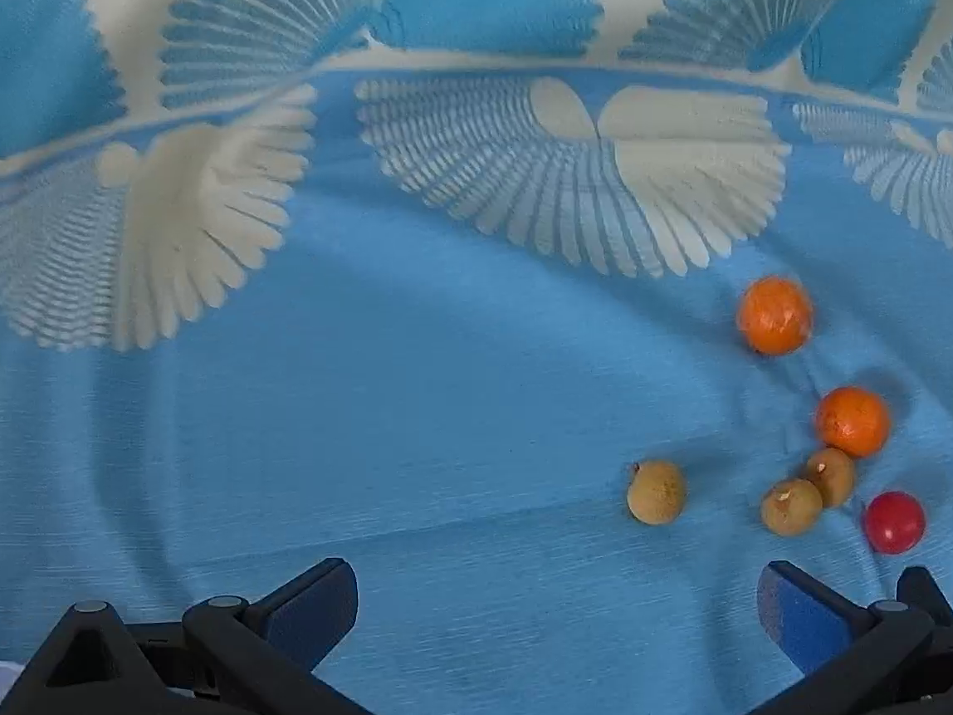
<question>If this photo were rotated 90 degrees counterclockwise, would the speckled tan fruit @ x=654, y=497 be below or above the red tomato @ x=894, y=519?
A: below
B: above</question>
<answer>A: below</answer>
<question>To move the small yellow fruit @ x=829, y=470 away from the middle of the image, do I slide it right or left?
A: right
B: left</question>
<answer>A: right</answer>
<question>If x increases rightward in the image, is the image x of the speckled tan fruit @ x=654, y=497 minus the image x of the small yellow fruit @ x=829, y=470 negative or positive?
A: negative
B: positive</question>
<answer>A: negative</answer>
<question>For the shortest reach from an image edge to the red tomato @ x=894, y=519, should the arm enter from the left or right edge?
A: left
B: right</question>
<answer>B: right</answer>
